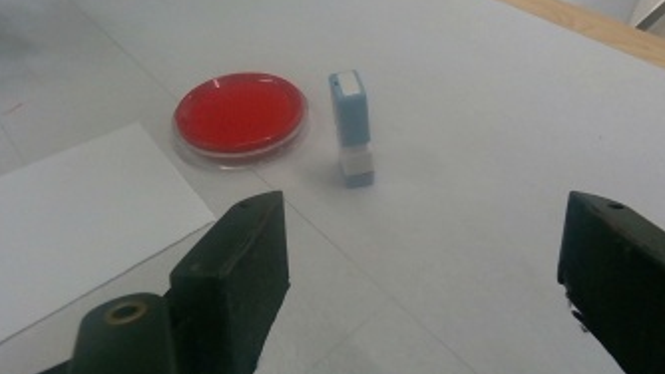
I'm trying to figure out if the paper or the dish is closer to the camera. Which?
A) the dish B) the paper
B
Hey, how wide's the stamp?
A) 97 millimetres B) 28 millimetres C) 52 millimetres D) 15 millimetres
D
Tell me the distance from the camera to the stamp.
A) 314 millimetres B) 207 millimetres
B
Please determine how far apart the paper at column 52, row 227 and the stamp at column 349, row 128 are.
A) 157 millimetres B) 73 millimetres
A
